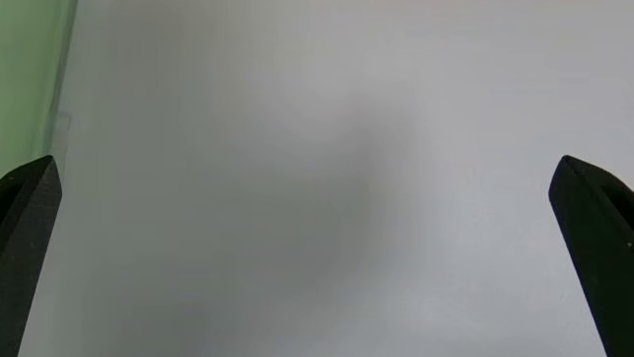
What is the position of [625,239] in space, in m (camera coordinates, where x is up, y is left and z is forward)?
(-0.009, -0.044, 0.097)

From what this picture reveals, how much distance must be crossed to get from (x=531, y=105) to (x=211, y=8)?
0.12m

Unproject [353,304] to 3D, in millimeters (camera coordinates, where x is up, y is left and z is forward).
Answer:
(-43, -12, 218)

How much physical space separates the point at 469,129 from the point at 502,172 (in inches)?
0.73

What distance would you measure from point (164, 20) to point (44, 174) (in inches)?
5.46

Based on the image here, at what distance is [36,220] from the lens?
0.10 meters

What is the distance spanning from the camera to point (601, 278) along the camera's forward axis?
104mm

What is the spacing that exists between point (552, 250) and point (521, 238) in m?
0.01

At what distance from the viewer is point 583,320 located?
223 mm

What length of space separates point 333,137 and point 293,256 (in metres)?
0.04

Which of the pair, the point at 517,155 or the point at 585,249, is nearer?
the point at 585,249

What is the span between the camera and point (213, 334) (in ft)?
0.70

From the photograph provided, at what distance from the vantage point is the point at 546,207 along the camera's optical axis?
229mm

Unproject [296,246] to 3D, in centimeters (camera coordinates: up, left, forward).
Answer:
(-2.3, 0.8, 22.0)

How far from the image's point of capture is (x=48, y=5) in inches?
8.94

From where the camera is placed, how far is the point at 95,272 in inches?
8.39

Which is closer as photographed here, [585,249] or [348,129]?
[585,249]

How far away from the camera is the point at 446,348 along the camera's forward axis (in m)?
0.22

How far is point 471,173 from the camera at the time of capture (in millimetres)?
229

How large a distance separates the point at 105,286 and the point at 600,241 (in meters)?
0.16
